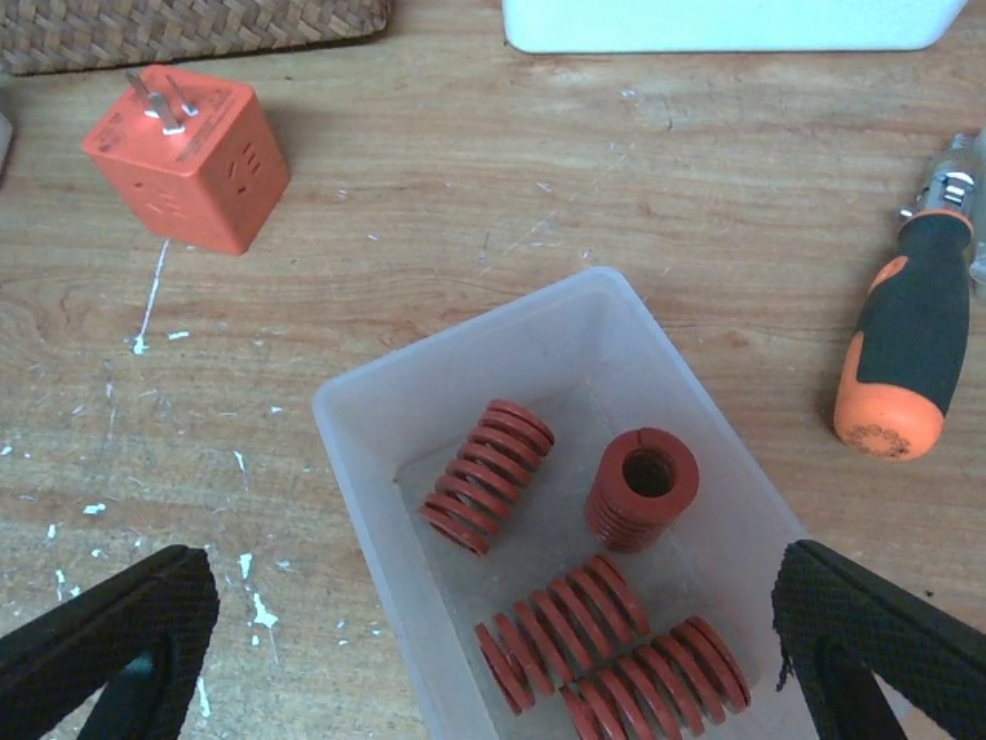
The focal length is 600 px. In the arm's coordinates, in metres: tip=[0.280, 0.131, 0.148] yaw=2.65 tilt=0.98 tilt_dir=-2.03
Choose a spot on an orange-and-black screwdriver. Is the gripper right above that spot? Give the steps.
Orange-and-black screwdriver: pixel (905, 355)
Going straight down, the gripper lands at: (514, 635)
Offset right in the image ~ 0.145 m
Offset up in the image ~ 0.094 m
Image right, in the arm's axes = (cos(yaw), sin(yaw)) = (cos(2.65), sin(2.65)) = (-0.882, 0.472)
Image up, in the arm's axes = (-sin(yaw), cos(yaw)) = (-0.472, -0.882)
Move = offset right * image right + offset up * image up = 0.145 * (-0.882, 0.472) + 0.094 * (-0.472, -0.882) = (-0.172, -0.014) m
Target = tip + move = (0.280, 0.131) + (-0.172, -0.014) = (0.108, 0.117) m
Distance to move = sqrt((-0.172)**2 + (-0.014)**2) = 0.173 m
Lined up (within 0.02 m)? 0.173 >= 0.02, so no
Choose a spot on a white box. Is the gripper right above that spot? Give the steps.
White box: pixel (543, 26)
Going straight down, the gripper lands at: (514, 635)
Offset right in the image ~ 0.021 m
Offset up in the image ~ 0.321 m
Image right, in the arm's axes = (cos(yaw), sin(yaw)) = (cos(2.65), sin(2.65)) = (-0.882, 0.472)
Image up, in the arm's axes = (-sin(yaw), cos(yaw)) = (-0.472, -0.882)
Move = offset right * image right + offset up * image up = 0.021 * (-0.882, 0.472) + 0.321 * (-0.472, -0.882) = (-0.170, -0.273) m
Target = tip + move = (0.280, 0.131) + (-0.170, -0.273) = (0.110, -0.142) m
Distance to move = sqrt((-0.170)**2 + (-0.273)**2) = 0.322 m
Lined up (within 0.02 m)? 0.322 >= 0.02, so no
